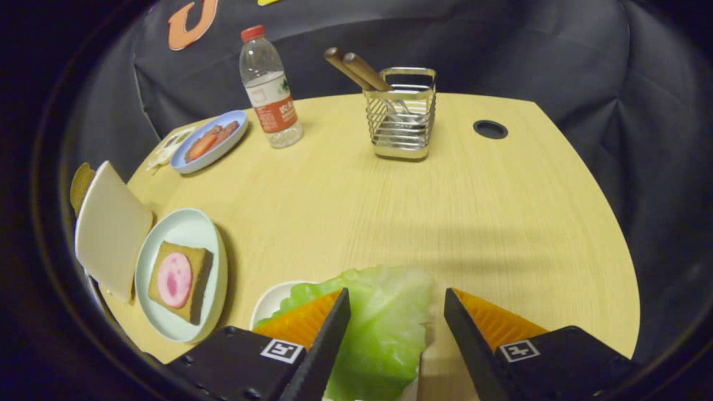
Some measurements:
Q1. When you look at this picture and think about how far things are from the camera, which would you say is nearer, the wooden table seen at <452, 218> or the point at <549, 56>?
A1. I'd say the wooden table seen at <452, 218>.

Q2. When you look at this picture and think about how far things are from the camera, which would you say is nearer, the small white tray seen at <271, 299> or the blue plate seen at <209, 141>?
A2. I'd say the small white tray.

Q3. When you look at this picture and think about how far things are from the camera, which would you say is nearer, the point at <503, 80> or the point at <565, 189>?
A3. I'd say the point at <565, 189>.

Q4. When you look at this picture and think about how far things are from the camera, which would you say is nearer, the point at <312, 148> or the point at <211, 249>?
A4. I'd say the point at <211, 249>.

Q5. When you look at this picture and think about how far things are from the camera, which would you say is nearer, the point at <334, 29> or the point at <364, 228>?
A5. I'd say the point at <364, 228>.

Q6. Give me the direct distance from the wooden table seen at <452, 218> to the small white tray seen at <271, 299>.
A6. Somewhere around 7.9 inches.

